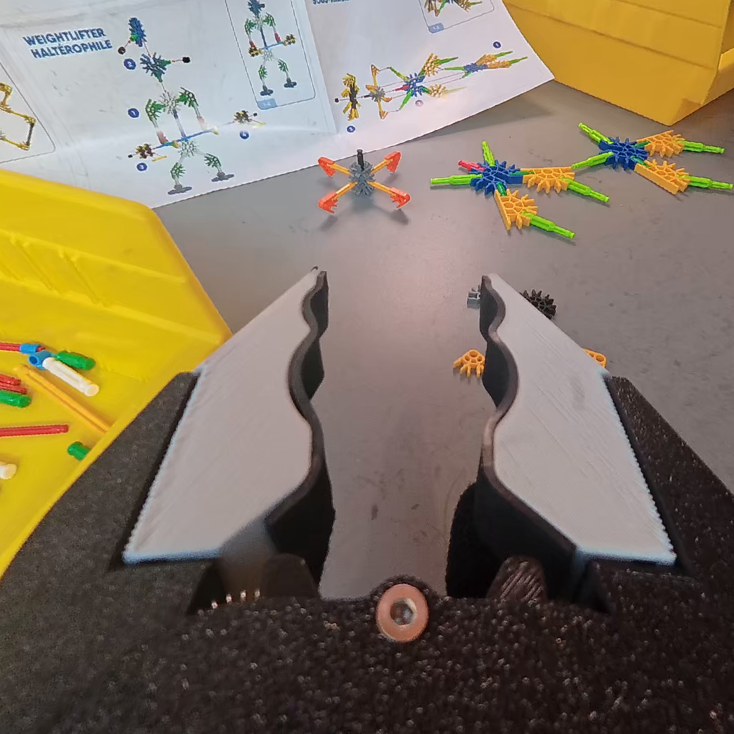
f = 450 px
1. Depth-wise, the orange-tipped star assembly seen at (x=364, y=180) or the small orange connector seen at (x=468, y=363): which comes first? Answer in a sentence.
Comparing how far the orange-tipped star assembly seen at (x=364, y=180) and the small orange connector seen at (x=468, y=363) are from the camera, the nearer is the small orange connector.
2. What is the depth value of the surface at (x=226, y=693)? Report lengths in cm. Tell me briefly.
The surface at (x=226, y=693) sits 5.1 cm from the camera.
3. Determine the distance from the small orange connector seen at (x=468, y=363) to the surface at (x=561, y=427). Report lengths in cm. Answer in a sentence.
A string stretched from the small orange connector seen at (x=468, y=363) to the surface at (x=561, y=427) would measure 14.2 cm.
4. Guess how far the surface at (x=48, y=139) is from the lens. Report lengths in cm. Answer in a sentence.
Along the camera's viewing axis, the surface at (x=48, y=139) is 32.0 cm out.
